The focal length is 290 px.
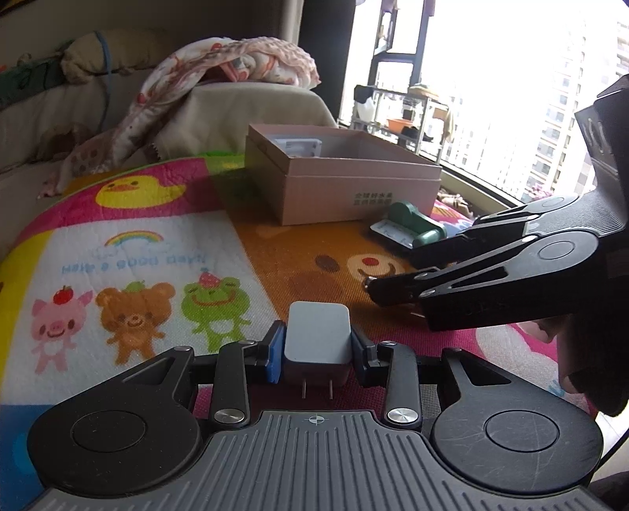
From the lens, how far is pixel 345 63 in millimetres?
993

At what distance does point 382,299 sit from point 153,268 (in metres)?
0.167

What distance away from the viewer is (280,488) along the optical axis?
40 mm

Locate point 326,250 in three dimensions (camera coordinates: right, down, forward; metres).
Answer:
(0.010, -0.008, 0.256)

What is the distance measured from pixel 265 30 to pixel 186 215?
2.566 ft

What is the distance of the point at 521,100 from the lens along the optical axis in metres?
1.636

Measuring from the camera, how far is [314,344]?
0.421 feet

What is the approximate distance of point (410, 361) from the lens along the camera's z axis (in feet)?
0.280

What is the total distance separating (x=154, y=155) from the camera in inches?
16.77

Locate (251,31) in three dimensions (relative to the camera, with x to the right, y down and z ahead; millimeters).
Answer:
(-219, -786, 772)

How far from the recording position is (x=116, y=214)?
0.258m

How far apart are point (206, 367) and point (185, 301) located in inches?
4.12

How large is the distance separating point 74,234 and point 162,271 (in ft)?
0.403

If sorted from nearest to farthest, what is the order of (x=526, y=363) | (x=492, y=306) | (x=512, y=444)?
(x=512, y=444) → (x=492, y=306) → (x=526, y=363)

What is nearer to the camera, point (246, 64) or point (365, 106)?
point (246, 64)

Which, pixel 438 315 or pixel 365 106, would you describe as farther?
pixel 365 106

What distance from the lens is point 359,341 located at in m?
0.117

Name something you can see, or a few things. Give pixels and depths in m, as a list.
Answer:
- metal rack (422, 125): 1.915 m
- white plug charger (316, 339): 0.130 m
